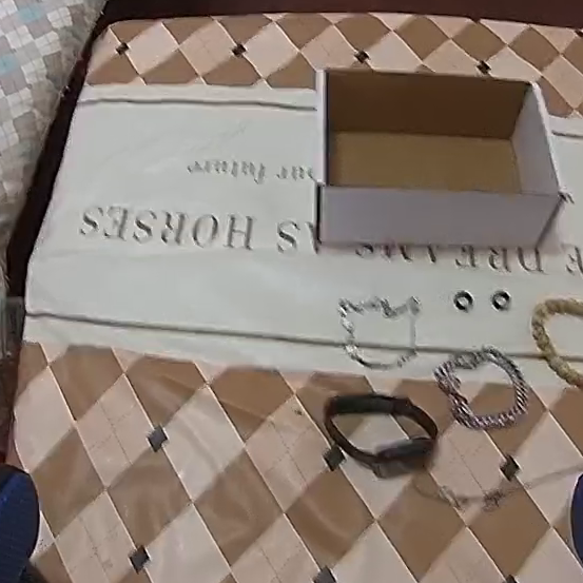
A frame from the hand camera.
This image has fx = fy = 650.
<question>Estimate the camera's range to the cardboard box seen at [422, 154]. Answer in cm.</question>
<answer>54.1 cm</answer>
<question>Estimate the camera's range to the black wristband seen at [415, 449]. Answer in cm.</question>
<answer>41.6 cm</answer>
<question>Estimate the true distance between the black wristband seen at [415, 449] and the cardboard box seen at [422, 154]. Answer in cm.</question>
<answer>25.5 cm</answer>
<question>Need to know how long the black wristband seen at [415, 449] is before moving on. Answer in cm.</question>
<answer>7.6 cm</answer>
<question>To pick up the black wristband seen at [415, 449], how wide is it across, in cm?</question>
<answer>5.1 cm</answer>
